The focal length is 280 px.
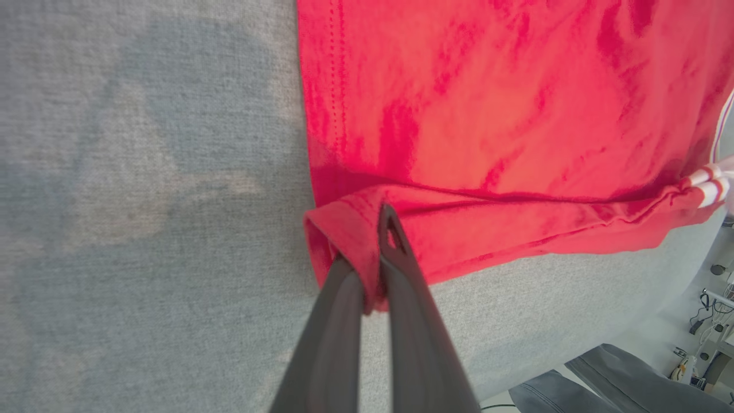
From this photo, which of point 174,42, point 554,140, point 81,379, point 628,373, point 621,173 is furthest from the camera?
point 628,373

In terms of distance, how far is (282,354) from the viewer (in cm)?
14.5

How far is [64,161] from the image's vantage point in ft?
0.284

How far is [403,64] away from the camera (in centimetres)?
12.0

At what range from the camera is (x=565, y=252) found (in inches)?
7.99

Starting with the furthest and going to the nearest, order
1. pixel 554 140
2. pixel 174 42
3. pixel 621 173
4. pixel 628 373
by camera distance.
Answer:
pixel 628 373 → pixel 621 173 → pixel 554 140 → pixel 174 42

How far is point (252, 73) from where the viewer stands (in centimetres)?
9.8

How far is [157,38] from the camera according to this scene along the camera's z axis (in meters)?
0.086

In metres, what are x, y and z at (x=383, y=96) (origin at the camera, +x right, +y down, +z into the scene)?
(0.007, -0.044, 0.122)

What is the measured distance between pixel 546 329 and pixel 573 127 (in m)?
0.182

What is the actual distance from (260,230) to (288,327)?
57 mm

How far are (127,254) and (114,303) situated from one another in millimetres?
23

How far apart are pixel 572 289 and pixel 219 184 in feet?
0.910

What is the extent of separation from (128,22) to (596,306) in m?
0.392

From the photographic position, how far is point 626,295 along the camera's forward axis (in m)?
0.296

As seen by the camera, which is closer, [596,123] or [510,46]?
[510,46]

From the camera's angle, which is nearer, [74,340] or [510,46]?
[74,340]

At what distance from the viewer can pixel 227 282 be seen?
12.0 centimetres

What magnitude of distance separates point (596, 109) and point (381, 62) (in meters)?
0.151

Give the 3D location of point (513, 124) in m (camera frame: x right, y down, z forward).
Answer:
(0.080, -0.040, 0.152)

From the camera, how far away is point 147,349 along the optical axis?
0.118 meters

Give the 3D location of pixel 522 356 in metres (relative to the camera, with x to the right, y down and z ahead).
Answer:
(0.141, 0.145, 0.249)

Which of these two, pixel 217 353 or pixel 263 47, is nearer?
pixel 263 47
